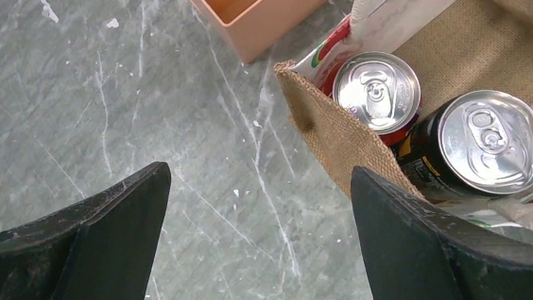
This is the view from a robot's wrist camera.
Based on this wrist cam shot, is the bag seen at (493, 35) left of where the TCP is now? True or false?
False
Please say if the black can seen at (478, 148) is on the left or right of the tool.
Right, no doubt.
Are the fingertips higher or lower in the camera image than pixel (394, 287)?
The fingertips are higher in the camera image.
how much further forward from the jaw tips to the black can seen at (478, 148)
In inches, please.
1.3in from the fingertips.
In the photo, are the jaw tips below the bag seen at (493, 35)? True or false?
True.
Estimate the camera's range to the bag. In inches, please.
It's roughly 13.2in from the lens.
